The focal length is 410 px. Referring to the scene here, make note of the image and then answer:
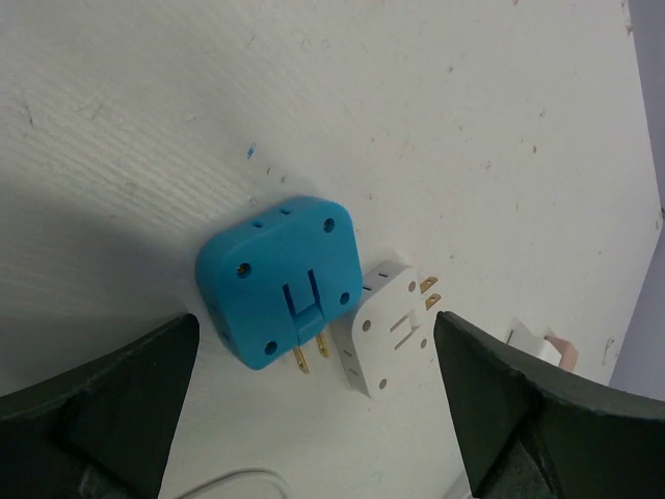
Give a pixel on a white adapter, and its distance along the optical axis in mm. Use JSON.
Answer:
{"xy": [394, 327], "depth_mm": 210}

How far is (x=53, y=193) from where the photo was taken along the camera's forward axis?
0.115 metres

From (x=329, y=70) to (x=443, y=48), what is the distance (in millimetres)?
83

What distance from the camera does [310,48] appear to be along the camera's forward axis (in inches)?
6.38

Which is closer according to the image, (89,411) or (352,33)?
(89,411)

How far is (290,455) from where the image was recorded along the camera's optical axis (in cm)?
19.8

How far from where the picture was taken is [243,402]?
0.173 metres

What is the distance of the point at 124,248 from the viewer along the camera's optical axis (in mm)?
130

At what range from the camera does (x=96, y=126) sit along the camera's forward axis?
4.66 inches

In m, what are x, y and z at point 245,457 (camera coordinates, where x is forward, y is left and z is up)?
(0.180, 0.042, -0.092)

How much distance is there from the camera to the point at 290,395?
191 millimetres

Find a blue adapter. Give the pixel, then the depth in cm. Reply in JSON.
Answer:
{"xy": [282, 274], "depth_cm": 15.0}

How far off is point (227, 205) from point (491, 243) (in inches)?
8.31

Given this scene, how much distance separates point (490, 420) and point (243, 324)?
0.086 metres

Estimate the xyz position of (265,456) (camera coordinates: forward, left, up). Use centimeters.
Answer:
(18.8, 3.4, -9.5)

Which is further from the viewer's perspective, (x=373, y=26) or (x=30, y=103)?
(x=373, y=26)

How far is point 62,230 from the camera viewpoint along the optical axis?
118mm

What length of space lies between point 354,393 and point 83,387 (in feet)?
0.518

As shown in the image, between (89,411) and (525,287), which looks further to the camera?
(525,287)
